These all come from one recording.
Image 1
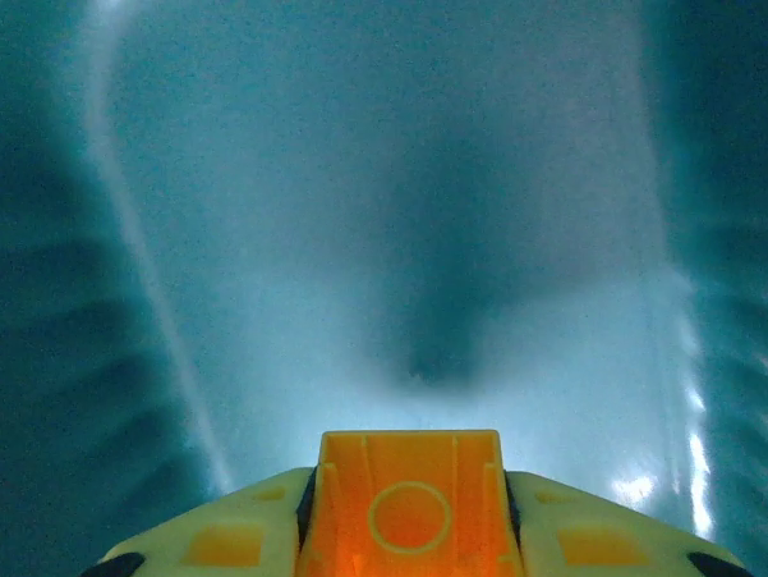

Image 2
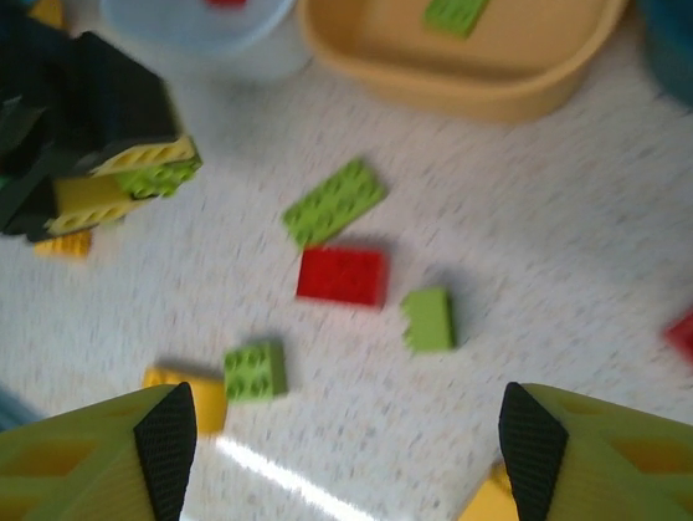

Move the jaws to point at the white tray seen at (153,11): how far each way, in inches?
6 inches left; 2 inches up.

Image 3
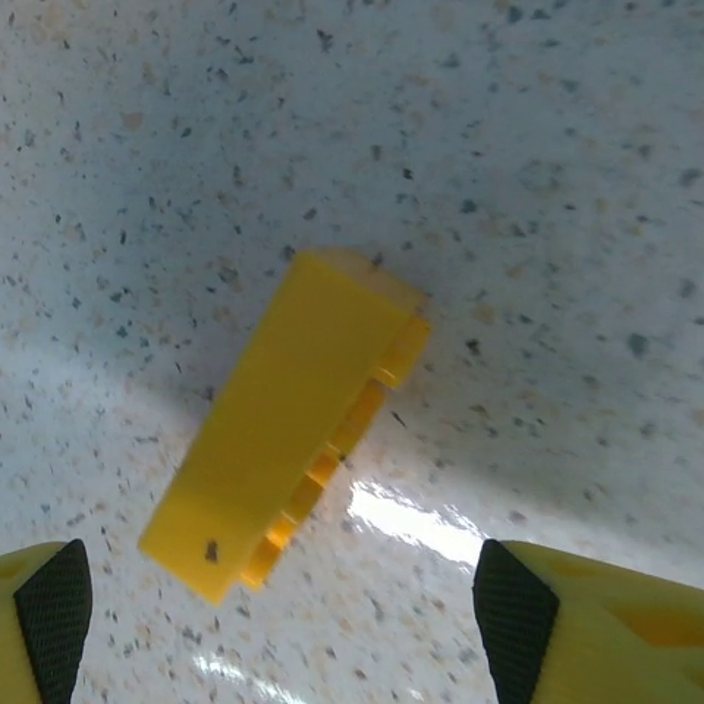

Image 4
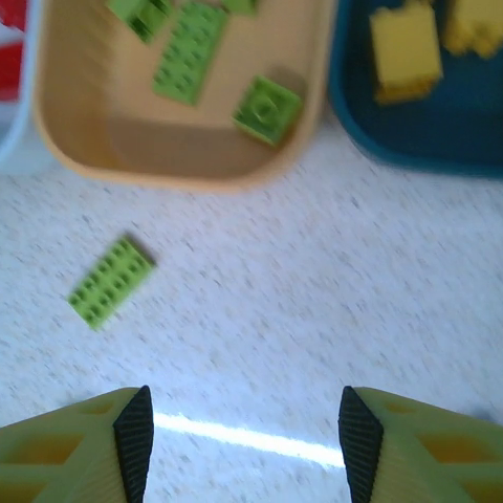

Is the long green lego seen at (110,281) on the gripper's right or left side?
Left.

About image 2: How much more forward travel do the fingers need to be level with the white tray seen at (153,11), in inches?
13 inches.

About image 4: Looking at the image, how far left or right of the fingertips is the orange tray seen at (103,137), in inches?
4 inches left.

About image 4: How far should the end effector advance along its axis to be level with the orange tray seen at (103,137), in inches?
9 inches.

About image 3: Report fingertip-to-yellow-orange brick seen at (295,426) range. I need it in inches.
1 inch.

